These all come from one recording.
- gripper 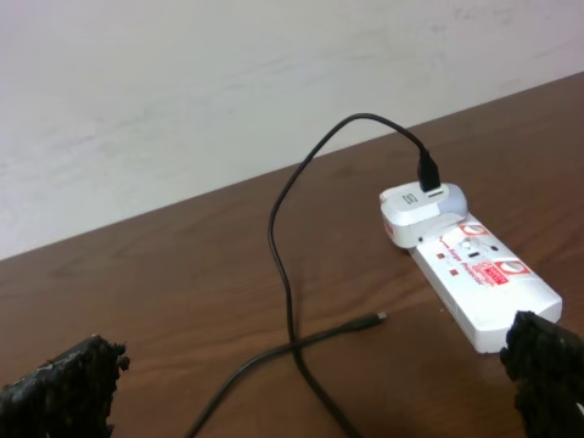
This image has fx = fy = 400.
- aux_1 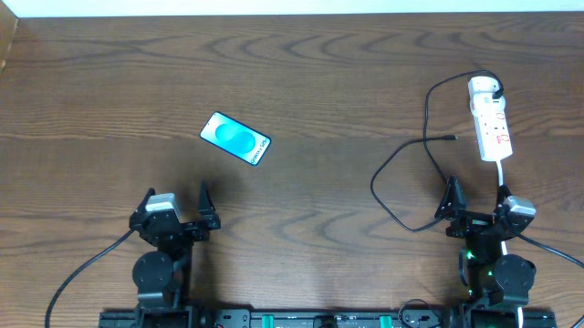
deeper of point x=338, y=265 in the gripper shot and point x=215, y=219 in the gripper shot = Point x=215, y=219 in the gripper shot
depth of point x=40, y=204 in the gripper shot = 24 inches
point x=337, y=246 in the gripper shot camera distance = 16 inches
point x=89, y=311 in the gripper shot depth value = 17 inches
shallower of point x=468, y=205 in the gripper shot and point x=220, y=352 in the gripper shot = Point x=220, y=352 in the gripper shot
